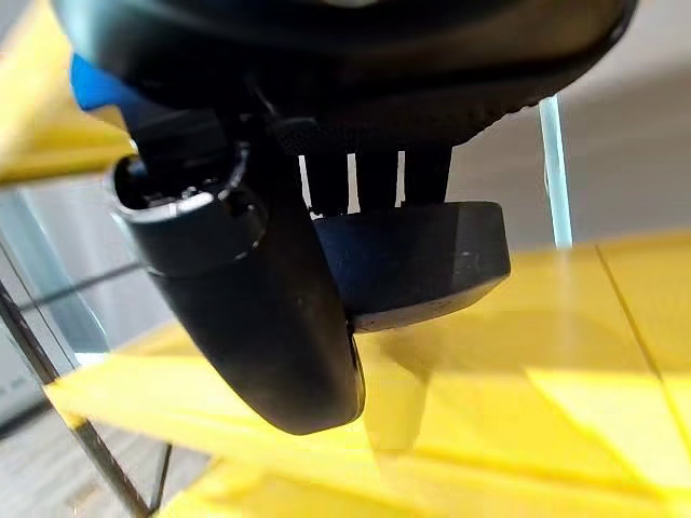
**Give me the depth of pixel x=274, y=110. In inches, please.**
~2.3 inches

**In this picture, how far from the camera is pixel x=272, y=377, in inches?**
~2.9 inches

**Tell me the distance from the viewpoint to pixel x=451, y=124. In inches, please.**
~2.9 inches

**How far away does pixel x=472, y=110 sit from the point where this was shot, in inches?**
~2.6 inches

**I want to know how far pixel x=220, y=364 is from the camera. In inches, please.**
~2.8 inches

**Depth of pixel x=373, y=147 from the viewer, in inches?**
~3.1 inches

